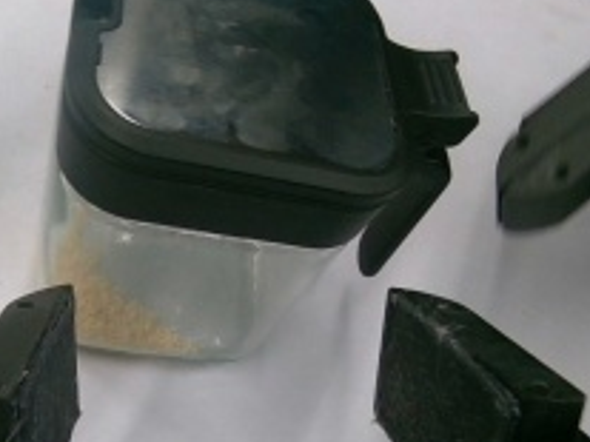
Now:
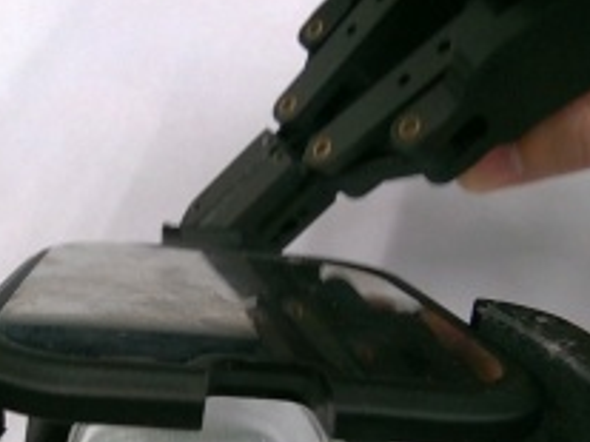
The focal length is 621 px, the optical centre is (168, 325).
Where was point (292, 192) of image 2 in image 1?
moved
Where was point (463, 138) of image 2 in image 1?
moved
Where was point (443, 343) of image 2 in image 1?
on the gripper
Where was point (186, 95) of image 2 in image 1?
out of view
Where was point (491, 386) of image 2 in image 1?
on the gripper
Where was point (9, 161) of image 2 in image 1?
out of view
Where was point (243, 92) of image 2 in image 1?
out of view
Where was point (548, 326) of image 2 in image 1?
on the gripper
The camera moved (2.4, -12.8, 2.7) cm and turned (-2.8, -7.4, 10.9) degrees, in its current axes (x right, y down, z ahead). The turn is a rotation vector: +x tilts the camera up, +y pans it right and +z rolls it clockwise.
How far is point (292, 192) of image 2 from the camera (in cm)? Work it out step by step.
In image 1: it moved, so can't triangulate
Depth by eye: about 16.2 cm
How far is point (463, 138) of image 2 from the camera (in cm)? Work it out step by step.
In image 1: it moved, so can't triangulate
Depth by eye: about 14.1 cm
